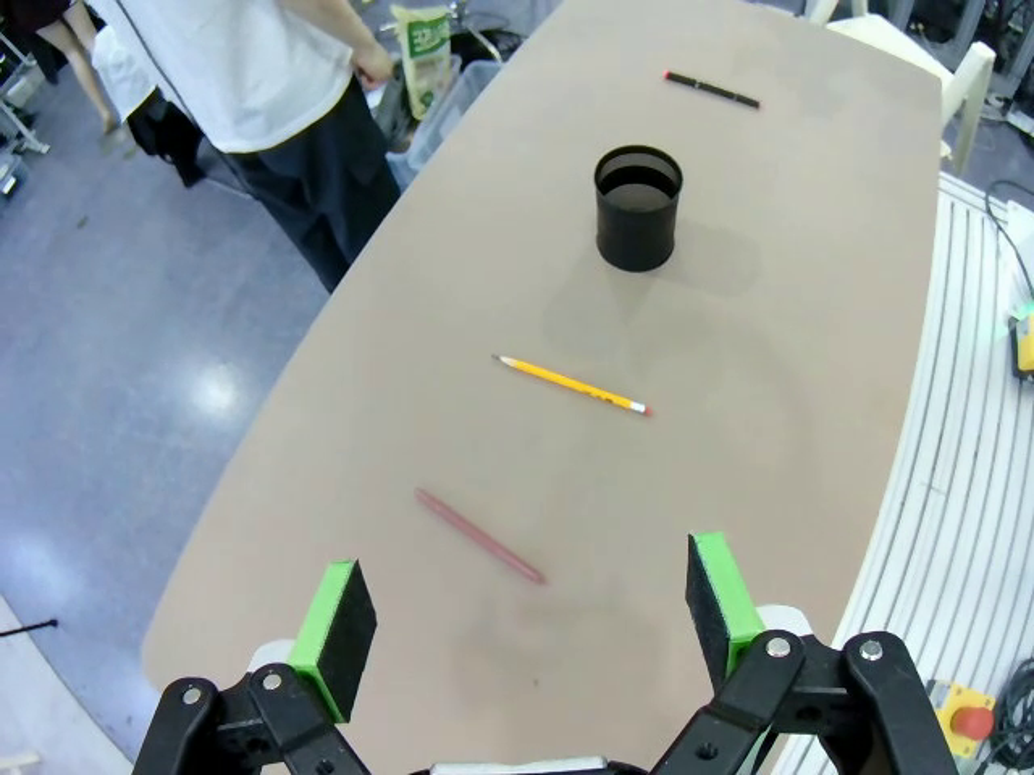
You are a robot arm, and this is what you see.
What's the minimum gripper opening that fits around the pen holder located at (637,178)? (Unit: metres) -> 0.071 m
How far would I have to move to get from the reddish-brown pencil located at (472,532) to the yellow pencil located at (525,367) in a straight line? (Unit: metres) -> 0.163 m
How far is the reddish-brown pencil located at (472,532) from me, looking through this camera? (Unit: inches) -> 20.1 in
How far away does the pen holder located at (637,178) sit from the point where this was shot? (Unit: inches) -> 21.2 in
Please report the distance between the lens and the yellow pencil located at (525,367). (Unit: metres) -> 0.560 m
